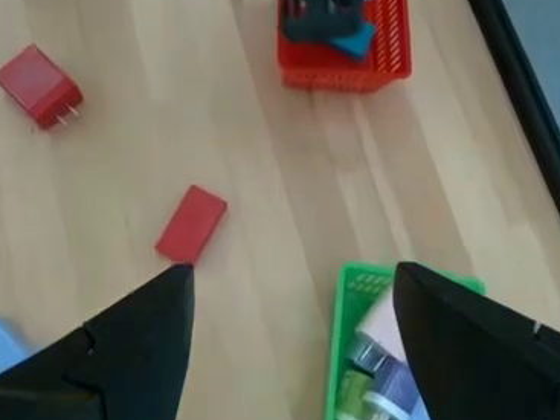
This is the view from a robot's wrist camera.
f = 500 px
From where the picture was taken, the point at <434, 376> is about 9.0 centimetres away.
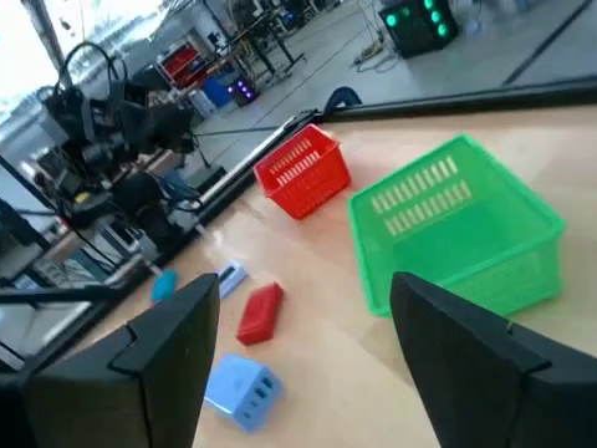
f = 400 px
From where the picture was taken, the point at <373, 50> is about 439.5 centimetres away.
